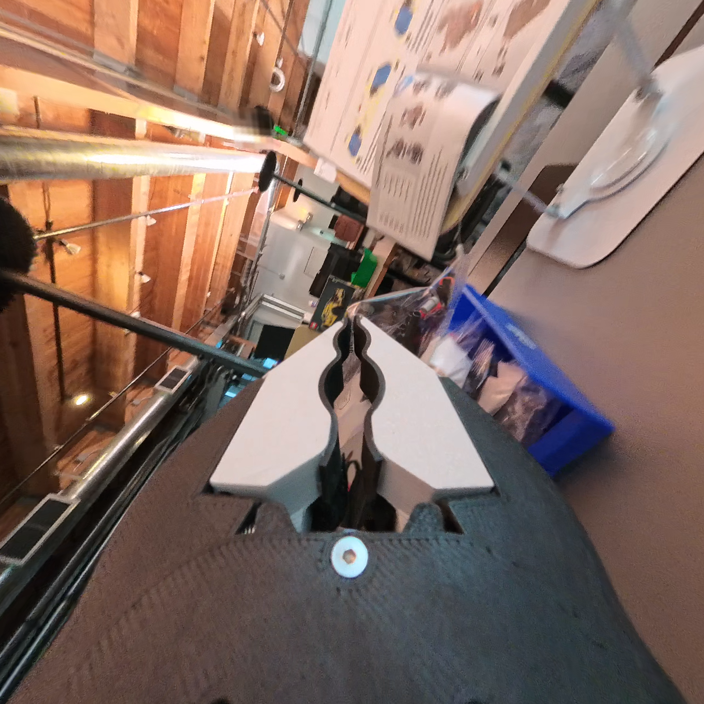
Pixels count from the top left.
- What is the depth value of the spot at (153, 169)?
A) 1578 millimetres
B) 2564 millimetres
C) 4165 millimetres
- B) 2564 millimetres
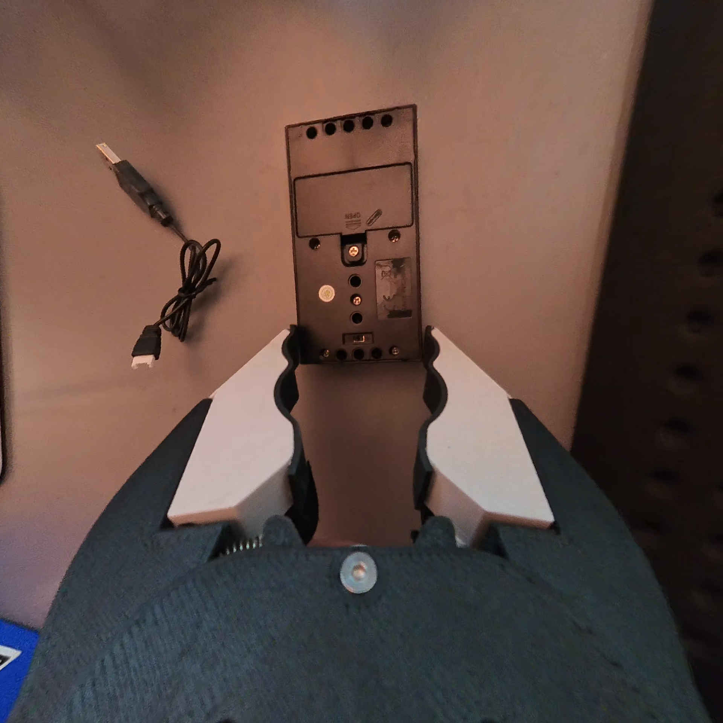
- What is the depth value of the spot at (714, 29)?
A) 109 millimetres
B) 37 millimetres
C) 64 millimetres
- A) 109 millimetres
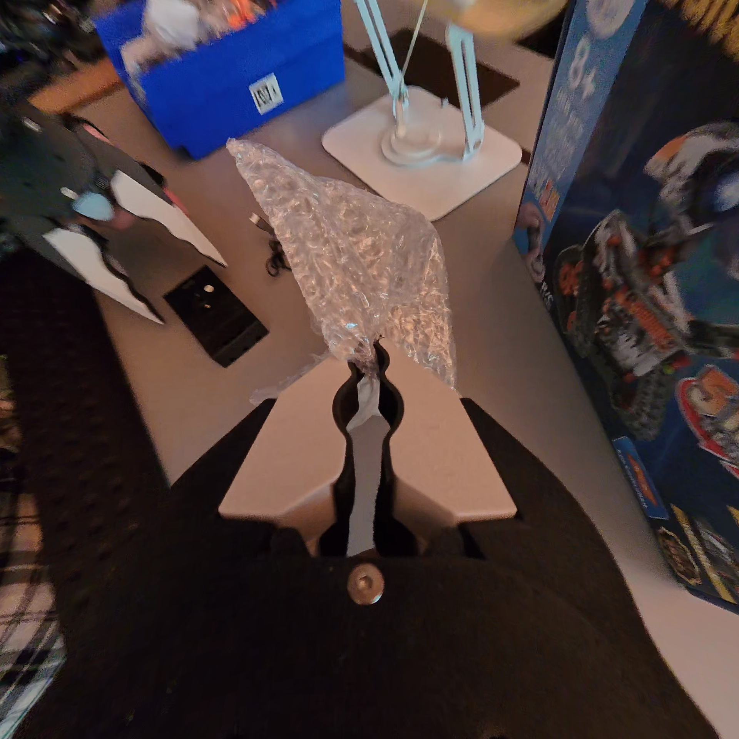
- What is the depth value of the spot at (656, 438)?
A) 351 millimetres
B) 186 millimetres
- B) 186 millimetres
